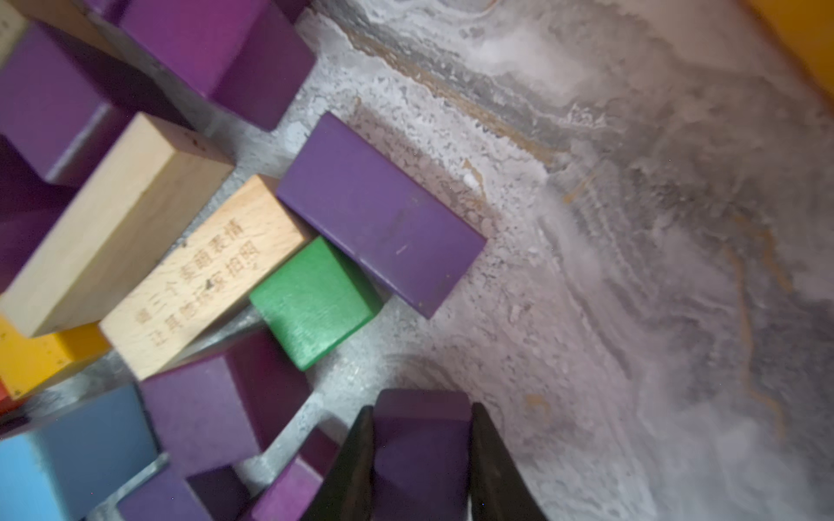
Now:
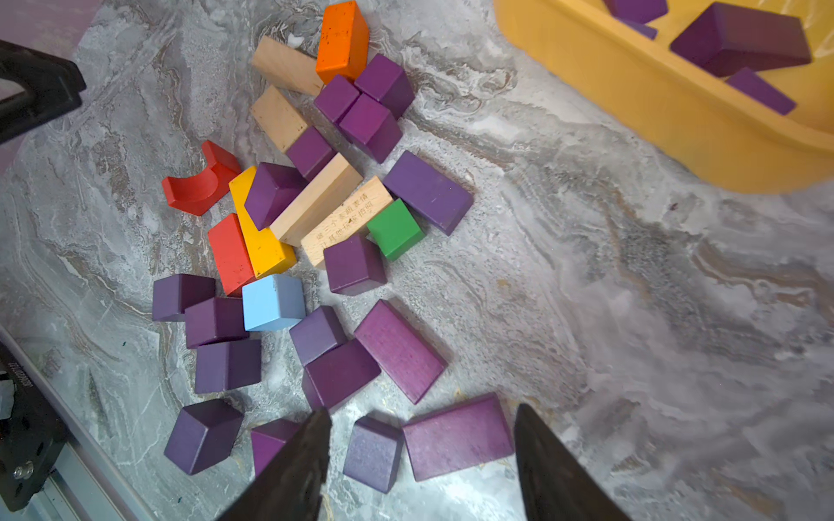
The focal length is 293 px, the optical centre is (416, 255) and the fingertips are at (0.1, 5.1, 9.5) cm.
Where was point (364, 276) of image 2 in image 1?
[247, 443]
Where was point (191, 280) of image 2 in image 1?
out of view
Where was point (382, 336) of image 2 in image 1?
out of view
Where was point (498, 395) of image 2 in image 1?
out of view
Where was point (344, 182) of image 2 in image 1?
[176, 190]
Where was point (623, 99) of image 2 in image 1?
out of view
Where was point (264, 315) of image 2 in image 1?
out of view
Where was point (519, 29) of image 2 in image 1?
out of view
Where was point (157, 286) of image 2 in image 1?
out of view
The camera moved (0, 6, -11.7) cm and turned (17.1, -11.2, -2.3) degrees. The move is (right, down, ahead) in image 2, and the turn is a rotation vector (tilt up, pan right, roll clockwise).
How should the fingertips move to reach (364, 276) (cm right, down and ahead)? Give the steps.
Same point in image 1: (247, 443)
Lens distortion: small
With the camera's turn undone = (247, 443) rotated by (-17.1, 11.2, 2.3) degrees = (273, 560)
Disparity in y = 560 - 276 = 284 px
Pixels from centre = 560 - 255 = 305 px
Depth = (focal length * move down - pixels from centre * move ahead) / disparity = (293 * 6 - 305 * (-11.7)) / 284 = (1758 - (-3568.5)) / 284 = 5326.5 / 284 = 18.8 cm
Right of the camera = (x - centre x) * depth / focal length = (364 - 416) * 18.8 / 293 = -3.3 cm
Down from the camera = (y - centre y) * depth / focal length = (276 - 255) * 18.8 / 293 = 1.3 cm
From the fingertips = (right, down, depth) - fingertips = (-3.3, 1.3, 18.8) - (0.1, 5.1, 9.5) = (-3.4, -3.8, 9.3) cm
Is that point where the fingertips would close? no
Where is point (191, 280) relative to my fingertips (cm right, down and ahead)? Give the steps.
Same point in image 1: out of view, so can't triangulate
Depth by eye: about 23.6 cm
Right of the camera = (x - centre x) * depth / focal length = (191 - 416) * 23.6 / 293 = -18.1 cm
Down from the camera = (y - centre y) * depth / focal length = (280 - 255) * 23.6 / 293 = 2.0 cm
From the fingertips = (right, down, depth) - fingertips = (-18.1, 2.0, 23.6) - (0.1, 5.1, 9.5) = (-18.2, -3.1, 14.1) cm
Is that point where the fingertips would close? no
